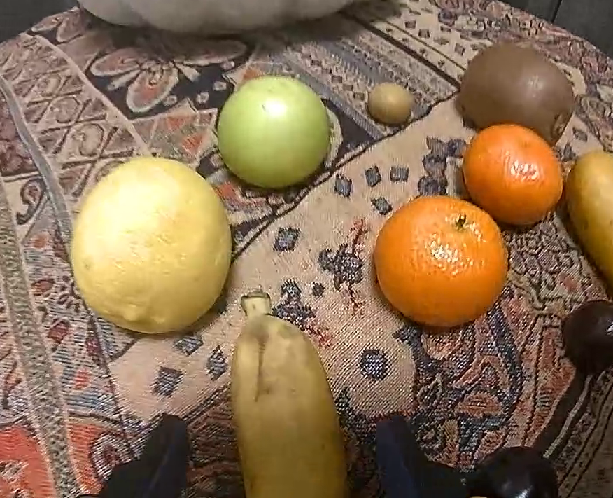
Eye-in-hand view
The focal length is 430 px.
What's the distance between point [284, 72] and point [430, 310]?
a: 351mm b: 174mm c: 86mm
Answer:
b: 174mm
Need depth of point [411, 210] from the camera.
a: 85mm b: 235mm c: 141mm
Answer:
c: 141mm
For this image, determine the depth of point [567, 358].
a: 144mm b: 68mm
Answer:
a: 144mm
is point [185, 287] more distant from the lens than point [151, 95]
a: No b: Yes
Answer:
a: No
distance point [411, 210] and point [514, 427]
a: 84mm b: 52mm
Answer:
a: 84mm
Guess how far point [284, 72] is from the lens.
a: 244mm b: 419mm
Answer:
a: 244mm
Tell me how far it is between point [151, 95] and point [567, 358].
a: 2052mm b: 500mm c: 247mm d: 1013mm
Answer:
c: 247mm
What's the depth of point [430, 310] in this frame?
a: 136mm b: 220mm
Answer:
a: 136mm
